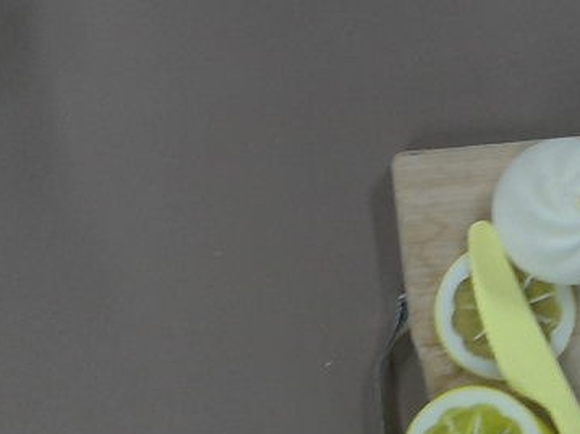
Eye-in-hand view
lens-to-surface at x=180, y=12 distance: 355 mm
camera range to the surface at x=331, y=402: 330 mm
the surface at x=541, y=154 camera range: 286 mm
